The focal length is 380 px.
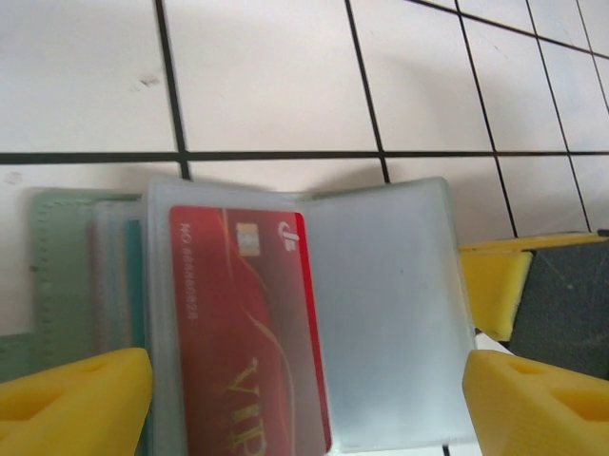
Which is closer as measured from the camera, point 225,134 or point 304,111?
point 225,134

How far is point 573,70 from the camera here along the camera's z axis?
326 millimetres

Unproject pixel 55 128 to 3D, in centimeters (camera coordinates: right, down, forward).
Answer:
(-8.0, -3.3, 12.1)

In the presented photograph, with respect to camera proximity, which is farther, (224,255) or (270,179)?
(270,179)

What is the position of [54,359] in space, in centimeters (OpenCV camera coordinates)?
(-7.1, 3.7, 10.6)

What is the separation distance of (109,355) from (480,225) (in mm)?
202

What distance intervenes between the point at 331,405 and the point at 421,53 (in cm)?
19.9

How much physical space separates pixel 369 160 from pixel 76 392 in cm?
15.3

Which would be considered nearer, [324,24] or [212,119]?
[212,119]

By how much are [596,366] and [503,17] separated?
266 millimetres

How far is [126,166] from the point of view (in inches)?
5.09

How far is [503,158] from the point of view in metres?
0.246

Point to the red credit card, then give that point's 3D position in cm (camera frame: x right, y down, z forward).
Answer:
[244,322], at (-1.8, 2.9, 11.7)

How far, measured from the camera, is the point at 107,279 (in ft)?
0.370

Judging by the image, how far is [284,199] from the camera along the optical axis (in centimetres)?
14.9

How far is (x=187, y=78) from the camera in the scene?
14.7cm

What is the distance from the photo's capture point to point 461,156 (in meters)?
0.224

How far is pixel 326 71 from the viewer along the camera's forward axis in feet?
0.600
